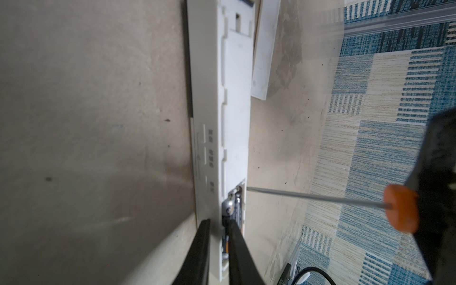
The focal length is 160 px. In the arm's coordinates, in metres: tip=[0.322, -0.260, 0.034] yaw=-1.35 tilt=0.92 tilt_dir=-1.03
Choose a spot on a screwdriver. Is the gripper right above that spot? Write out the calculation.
Screwdriver: at (393, 205)
Going straight down, the gripper lands at: (217, 229)
Error right in the image ≈ 0.049 m
Error up in the image ≈ 0.021 m
Image right, in the arm's axes = (cos(yaw), sin(yaw)) = (cos(-1.35), sin(-1.35)) = (0.219, -0.976)
Image up, in the arm's axes = (-sin(yaw), cos(yaw)) = (0.976, 0.219)
Move = error right · image right + error up · image up = 0.049 · (0.219, -0.976) + 0.021 · (0.976, 0.219) = (0.031, -0.043) m
Goal = tip + move = (0.322, -0.260) + (0.031, -0.043) = (0.353, -0.303) m
Distance to move = √(0.031² + (-0.043)²) = 0.053 m
Lined up (within 0.02 m)? 0.053 ≥ 0.02, so no
